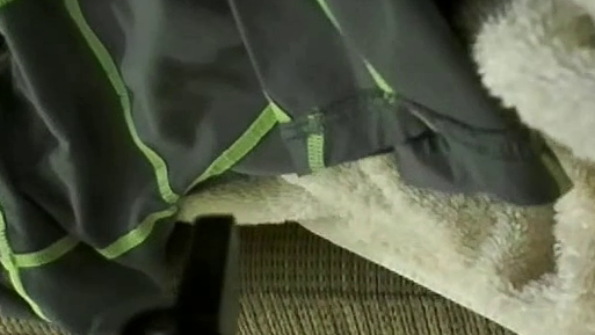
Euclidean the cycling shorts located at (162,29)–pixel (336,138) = 0.073 m
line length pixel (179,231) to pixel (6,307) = 0.103 m
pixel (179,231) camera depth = 0.419 m
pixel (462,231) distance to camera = 0.285 m
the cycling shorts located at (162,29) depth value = 0.298 m
